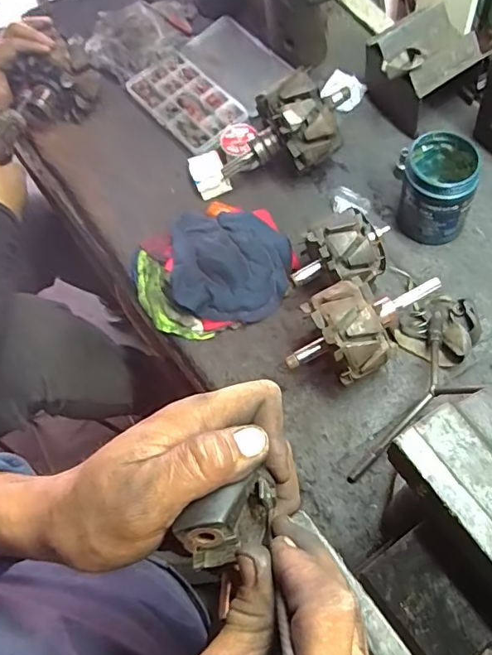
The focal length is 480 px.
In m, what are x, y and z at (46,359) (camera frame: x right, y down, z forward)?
(-0.233, 0.056, 0.704)

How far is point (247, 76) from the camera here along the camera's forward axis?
2.885 feet

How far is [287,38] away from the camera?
0.819 metres

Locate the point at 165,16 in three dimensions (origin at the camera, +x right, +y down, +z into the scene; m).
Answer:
(-0.098, -0.486, 0.955)

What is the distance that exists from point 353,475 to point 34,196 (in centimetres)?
100.2

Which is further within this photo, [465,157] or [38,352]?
[38,352]

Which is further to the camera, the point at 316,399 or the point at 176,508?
the point at 316,399

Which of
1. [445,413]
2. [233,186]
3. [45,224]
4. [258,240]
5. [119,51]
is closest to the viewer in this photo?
[445,413]

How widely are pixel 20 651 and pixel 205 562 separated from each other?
0.120m

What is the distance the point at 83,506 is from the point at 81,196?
66.7 cm

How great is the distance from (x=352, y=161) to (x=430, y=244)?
0.610 feet

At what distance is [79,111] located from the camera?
2.833 feet

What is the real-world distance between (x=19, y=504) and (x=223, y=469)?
10.3 centimetres

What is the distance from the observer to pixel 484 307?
58.5 centimetres

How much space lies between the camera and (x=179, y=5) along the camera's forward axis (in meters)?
0.945

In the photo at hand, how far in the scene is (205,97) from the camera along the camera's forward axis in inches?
32.73

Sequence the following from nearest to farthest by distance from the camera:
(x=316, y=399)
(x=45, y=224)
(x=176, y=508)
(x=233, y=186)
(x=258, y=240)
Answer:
(x=176, y=508) → (x=316, y=399) → (x=258, y=240) → (x=233, y=186) → (x=45, y=224)

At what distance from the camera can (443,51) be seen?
2.222ft

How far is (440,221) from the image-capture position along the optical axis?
0.600 metres

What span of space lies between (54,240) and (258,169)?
0.713 metres

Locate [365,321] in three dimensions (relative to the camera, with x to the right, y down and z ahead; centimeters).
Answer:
(13.1, -0.1, 49.2)

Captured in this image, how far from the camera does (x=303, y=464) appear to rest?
0.527m

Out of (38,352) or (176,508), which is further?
(38,352)
